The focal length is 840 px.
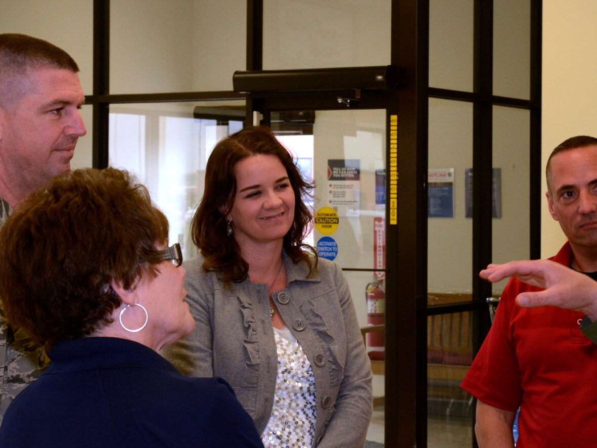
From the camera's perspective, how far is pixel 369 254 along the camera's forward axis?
5957mm

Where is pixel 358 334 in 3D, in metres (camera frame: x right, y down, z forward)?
(0.18, 0.33, 2.53)

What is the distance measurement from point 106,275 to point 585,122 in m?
3.00

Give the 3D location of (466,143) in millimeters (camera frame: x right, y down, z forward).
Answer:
(1261, -604, 6276)

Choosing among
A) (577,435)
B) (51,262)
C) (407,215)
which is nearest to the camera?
(51,262)

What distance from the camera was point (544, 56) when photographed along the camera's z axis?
3.98 meters

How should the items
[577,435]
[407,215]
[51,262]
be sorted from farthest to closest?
[407,215], [577,435], [51,262]

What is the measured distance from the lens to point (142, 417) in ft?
4.22

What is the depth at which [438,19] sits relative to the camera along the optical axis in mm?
6033

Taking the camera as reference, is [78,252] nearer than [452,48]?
Yes

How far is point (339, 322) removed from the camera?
8.01 feet

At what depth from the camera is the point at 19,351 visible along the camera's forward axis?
1833 mm

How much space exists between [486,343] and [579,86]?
6.11ft

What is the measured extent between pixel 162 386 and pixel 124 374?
0.07 m

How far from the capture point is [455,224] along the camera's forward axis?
20.4ft

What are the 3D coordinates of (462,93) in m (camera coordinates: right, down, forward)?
(1.21, -0.96, 6.18)

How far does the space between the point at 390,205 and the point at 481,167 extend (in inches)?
39.5

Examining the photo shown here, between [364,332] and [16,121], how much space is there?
4210mm

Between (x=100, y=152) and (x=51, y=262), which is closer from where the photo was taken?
(x=51, y=262)

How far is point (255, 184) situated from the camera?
2535 mm

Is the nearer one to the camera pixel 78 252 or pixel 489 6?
pixel 78 252

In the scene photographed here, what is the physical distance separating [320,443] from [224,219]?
0.73m

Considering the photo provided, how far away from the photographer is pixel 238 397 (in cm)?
224
